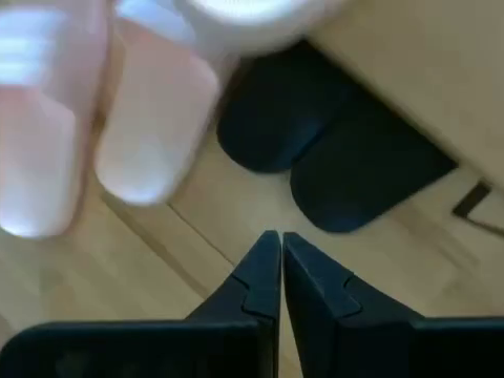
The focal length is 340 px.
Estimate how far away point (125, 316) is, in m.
0.34
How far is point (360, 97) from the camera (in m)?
0.26
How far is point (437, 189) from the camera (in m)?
0.27
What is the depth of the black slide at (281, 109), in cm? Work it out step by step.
True size ~ 7.8 cm
Opposite edges: (245, 75), (314, 140)
Apparent size = sqrt((314 - 245)**2 + (140 - 75)**2) = 95 px
Depth = focal length * true size / apparent size = 340 * 7.8 / 95 = 27.9 cm
